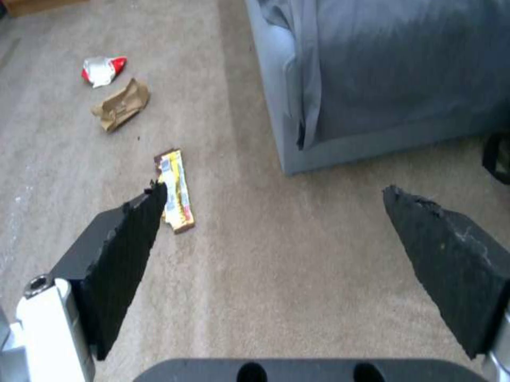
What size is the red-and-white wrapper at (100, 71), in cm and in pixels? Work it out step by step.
Real span: about 14.0 cm
Opposite edges: (82, 72), (120, 71)
Span in the image = sqrt((120 - 82)^2 + (72 - 71)^2) = 38 px
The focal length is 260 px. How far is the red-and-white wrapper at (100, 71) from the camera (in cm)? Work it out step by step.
Distance from the camera = focal length * real span / span in the image = 260 * 14.0 / 38 = 95.8 cm
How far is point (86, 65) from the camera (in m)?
0.96
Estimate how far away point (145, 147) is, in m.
0.79
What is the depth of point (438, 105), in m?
0.51
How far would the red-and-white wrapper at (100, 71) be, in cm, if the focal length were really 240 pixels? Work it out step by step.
Distance from the camera = focal length * real span / span in the image = 240 * 14.0 / 38 = 88.4 cm
